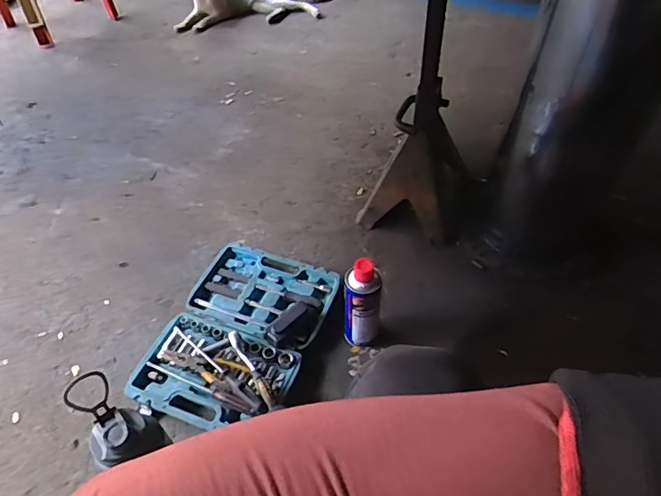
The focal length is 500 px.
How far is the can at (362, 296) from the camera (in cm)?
87.0
